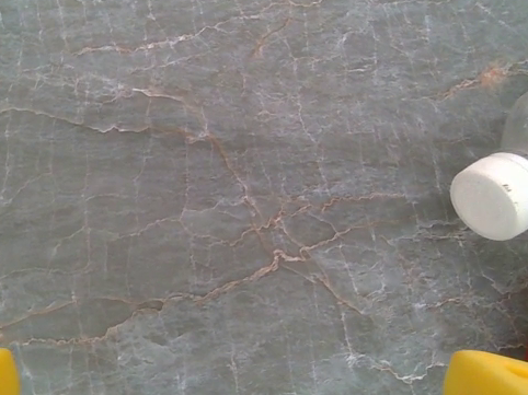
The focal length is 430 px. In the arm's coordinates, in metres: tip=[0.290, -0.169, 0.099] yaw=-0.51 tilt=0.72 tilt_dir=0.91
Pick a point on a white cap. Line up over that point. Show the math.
White cap: pixel (501, 194)
Spot straight below the gripper: (204, 350)
Error right in the image ≈ 0.105 m
Error up in the image ≈ 0.055 m
Image right, in the arm's axes = (cos(yaw), sin(yaw)) = (cos(-0.51), sin(-0.51)) = (0.873, -0.488)
Image up, in the arm's axes = (-sin(yaw), cos(yaw)) = (0.488, 0.873)
Move = error right × image right + error up × image up = 0.105 × (0.873, -0.488) + 0.055 × (0.488, 0.873) = (0.119, -0.003) m
New position = tip + move = (0.290, -0.169) + (0.119, -0.003) = (0.409, -0.172) m
Length of the move = √(0.119² + (-0.003)²) = 0.119 m
Lined up already (within 0.02 m)? 0.119 ≥ 0.02, so no
